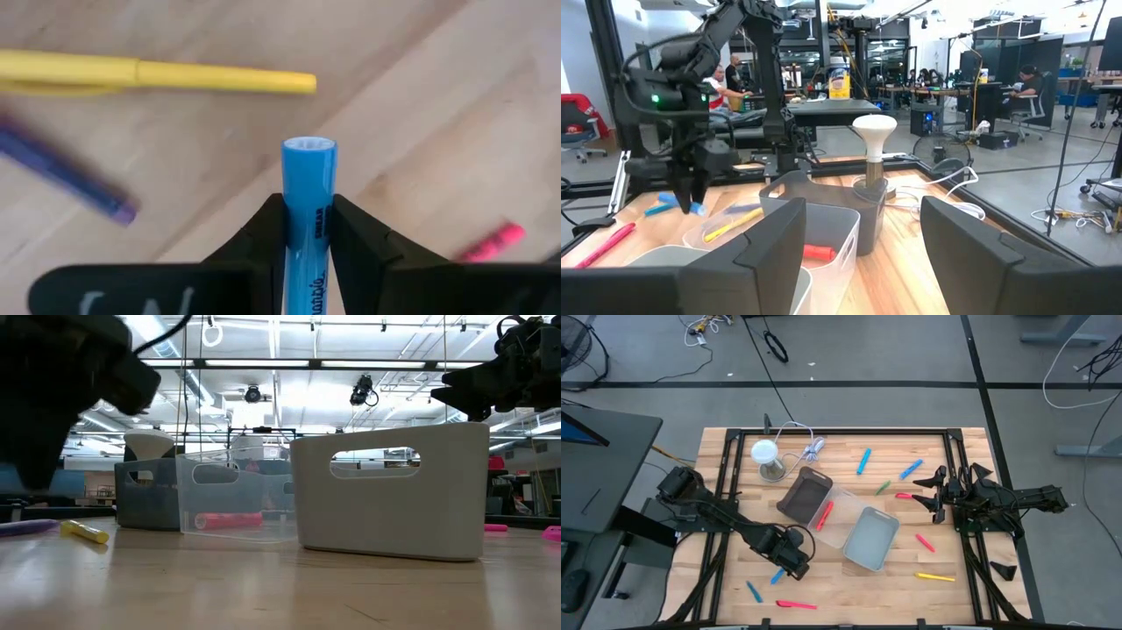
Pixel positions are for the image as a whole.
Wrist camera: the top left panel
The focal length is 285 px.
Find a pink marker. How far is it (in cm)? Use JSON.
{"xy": [495, 243], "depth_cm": 19.1}
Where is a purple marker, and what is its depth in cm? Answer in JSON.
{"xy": [65, 170], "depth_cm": 12.6}
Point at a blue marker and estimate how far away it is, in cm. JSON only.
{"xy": [309, 178], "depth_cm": 8.5}
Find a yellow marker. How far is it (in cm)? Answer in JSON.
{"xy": [158, 74], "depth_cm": 11.7}
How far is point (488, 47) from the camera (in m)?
0.145
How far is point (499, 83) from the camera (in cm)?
15.3
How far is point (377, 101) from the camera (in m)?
0.144
